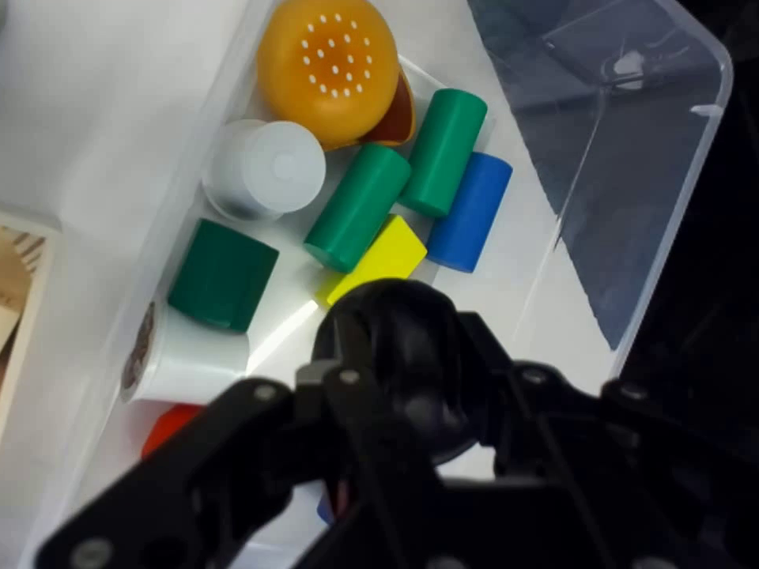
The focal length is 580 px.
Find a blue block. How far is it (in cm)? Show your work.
Position in the image: (458, 234)
Opposite edges: (446, 266), (489, 155)
Span in pixels = sqrt((489 - 446)**2 + (266 - 155)**2) = 119 px
Actual span ~ 6.3 cm
Depth = focal length * actual span / span in pixels = 580 * 6.3 / 119 = 30.7 cm
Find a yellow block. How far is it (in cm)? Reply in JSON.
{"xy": [395, 254], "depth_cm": 30.0}
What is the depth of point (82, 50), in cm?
25.3
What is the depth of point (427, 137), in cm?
29.9
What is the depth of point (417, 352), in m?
0.16
